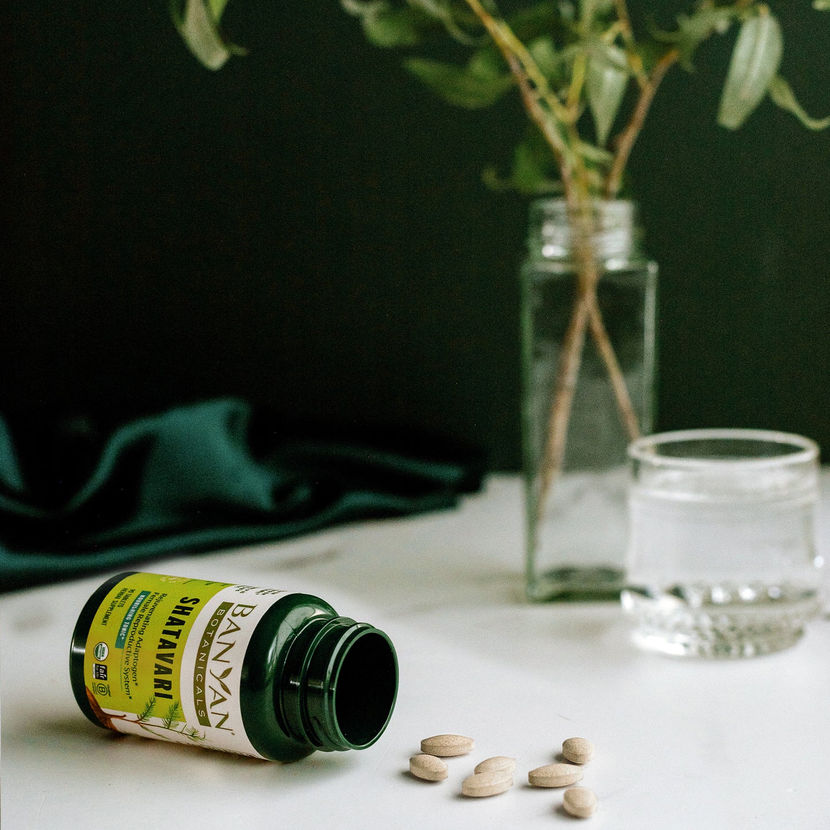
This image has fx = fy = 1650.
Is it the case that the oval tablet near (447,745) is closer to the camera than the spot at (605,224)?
Yes
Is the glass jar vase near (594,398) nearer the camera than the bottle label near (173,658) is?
No
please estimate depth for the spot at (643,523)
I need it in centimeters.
63.9 cm
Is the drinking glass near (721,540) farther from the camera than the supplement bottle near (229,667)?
Yes
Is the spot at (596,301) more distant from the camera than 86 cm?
No
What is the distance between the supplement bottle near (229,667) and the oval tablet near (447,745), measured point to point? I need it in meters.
0.080 m
